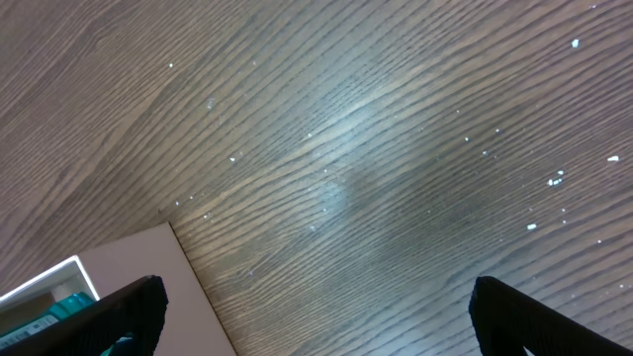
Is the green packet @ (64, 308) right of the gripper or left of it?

left

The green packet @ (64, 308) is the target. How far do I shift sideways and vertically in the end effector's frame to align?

25.9 cm left / 18.9 cm down

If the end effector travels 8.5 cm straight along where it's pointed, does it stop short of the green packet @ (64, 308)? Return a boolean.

true

